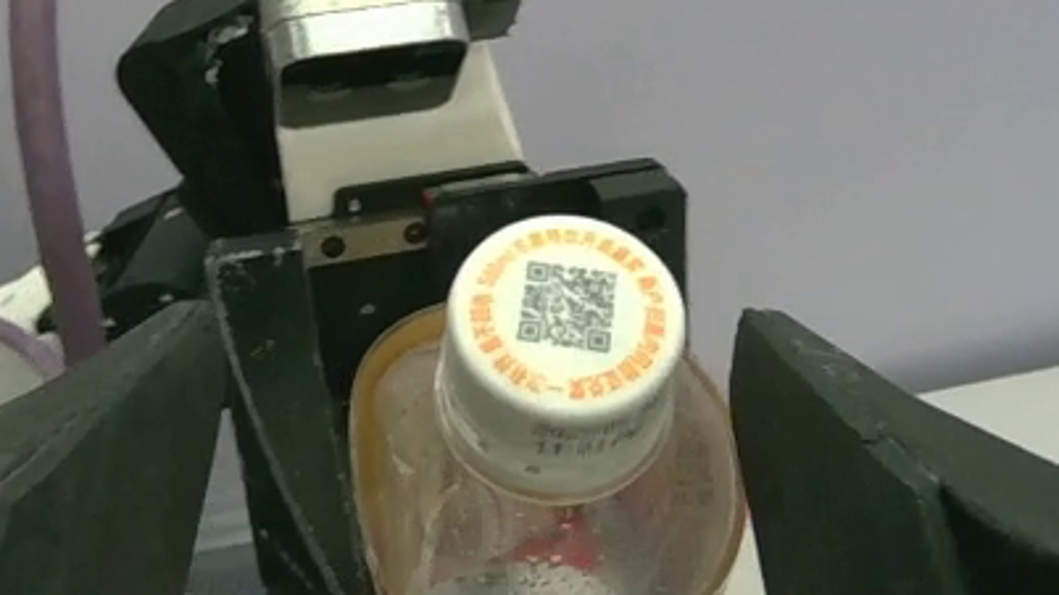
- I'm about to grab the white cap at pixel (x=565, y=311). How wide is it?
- 2.7cm
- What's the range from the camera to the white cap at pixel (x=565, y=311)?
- 14.0cm
